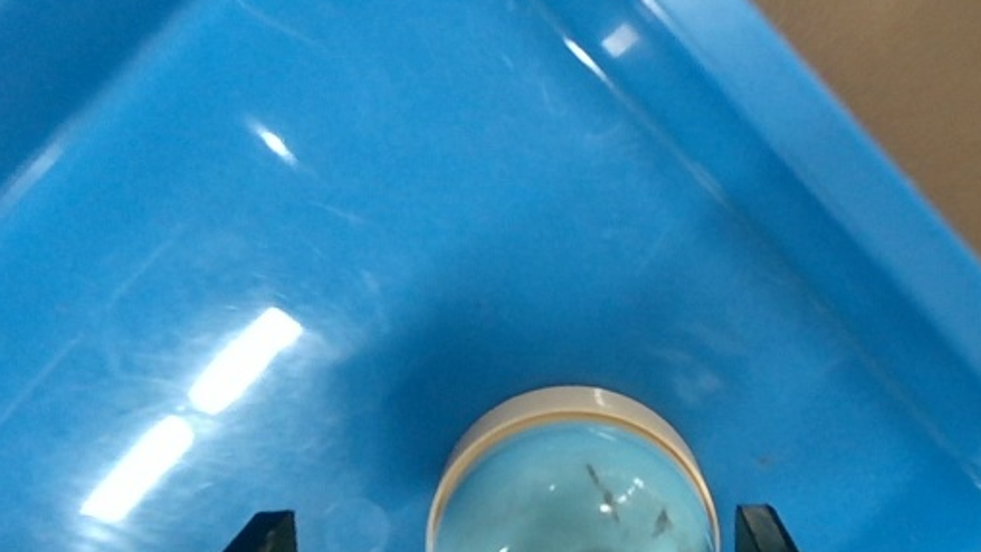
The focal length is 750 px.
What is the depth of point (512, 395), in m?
0.171
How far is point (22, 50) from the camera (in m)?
0.140
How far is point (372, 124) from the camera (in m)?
0.164
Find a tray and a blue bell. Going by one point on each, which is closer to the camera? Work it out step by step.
Tray: pixel (333, 172), depth ~ 16.5 cm
Blue bell: pixel (572, 547), depth ~ 13.7 cm
Comparison: 13.7 < 16.5
Closer: blue bell
